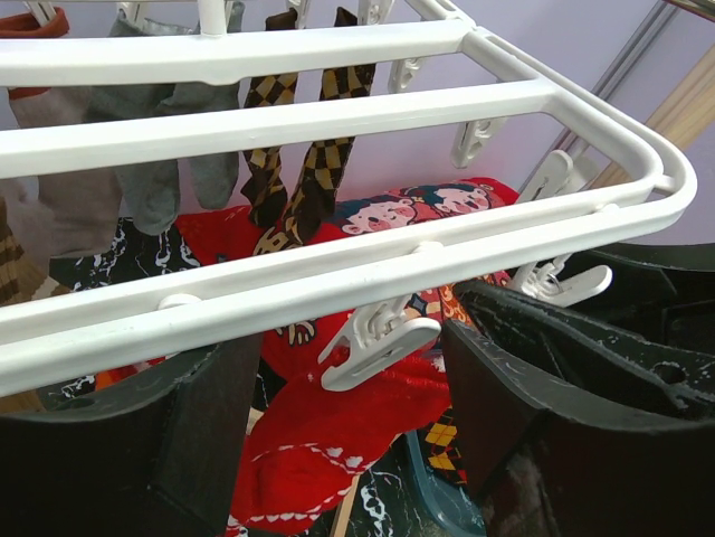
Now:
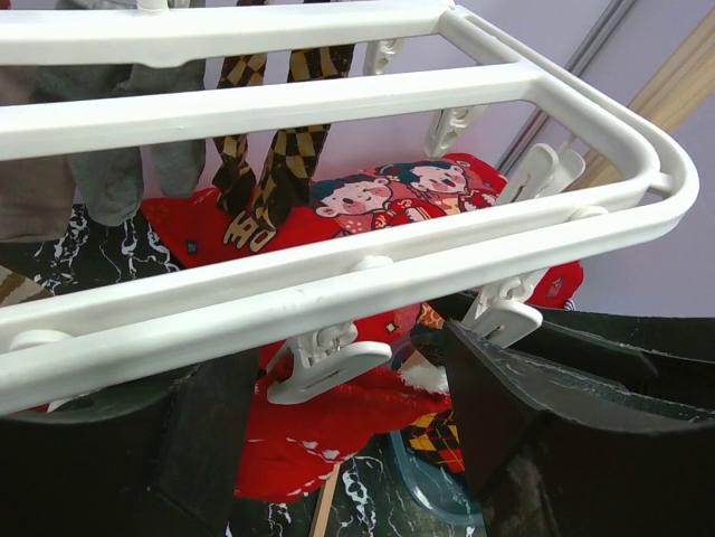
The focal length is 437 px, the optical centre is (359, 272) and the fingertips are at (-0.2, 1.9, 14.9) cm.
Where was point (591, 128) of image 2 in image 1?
[602, 136]
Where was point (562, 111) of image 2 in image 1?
[576, 122]
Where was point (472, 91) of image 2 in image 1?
[493, 105]
